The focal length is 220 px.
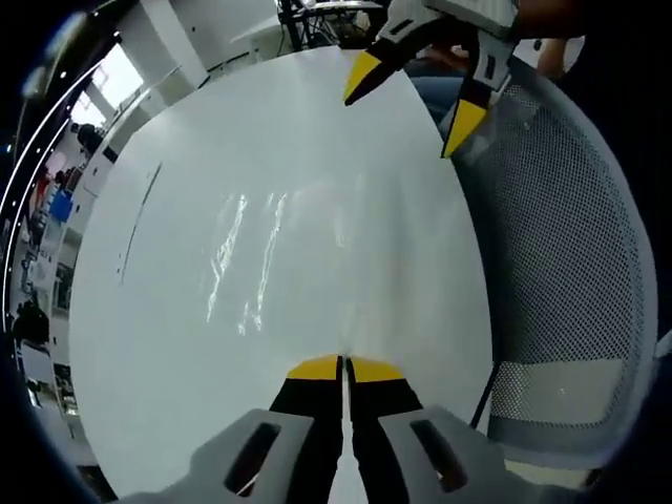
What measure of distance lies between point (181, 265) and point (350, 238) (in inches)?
9.48

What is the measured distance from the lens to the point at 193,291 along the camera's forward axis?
0.781 feet

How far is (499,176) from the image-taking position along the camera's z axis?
0.630 feet

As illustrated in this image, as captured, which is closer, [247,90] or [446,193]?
[446,193]

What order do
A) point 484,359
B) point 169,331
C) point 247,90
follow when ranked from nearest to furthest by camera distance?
1. point 484,359
2. point 169,331
3. point 247,90

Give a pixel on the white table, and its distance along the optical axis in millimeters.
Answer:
[347,159], 273 millimeters

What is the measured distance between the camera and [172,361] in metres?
0.207

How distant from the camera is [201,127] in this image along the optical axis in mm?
397

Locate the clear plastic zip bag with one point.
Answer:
[250, 257]

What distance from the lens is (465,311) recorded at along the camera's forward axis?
0.187m

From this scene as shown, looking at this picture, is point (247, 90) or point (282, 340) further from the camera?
point (247, 90)

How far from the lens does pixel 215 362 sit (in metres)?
0.202

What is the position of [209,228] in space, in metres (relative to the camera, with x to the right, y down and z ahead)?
(-0.184, -0.034, 0.269)

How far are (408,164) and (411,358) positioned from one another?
22.3 centimetres

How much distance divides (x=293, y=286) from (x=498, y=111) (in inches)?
12.22

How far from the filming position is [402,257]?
0.710 feet

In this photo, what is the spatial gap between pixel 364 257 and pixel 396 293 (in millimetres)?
48

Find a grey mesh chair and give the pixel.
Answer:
[558, 263]

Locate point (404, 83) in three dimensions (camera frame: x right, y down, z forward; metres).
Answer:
(0.126, -0.338, 0.336)

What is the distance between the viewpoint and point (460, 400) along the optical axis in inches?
6.15
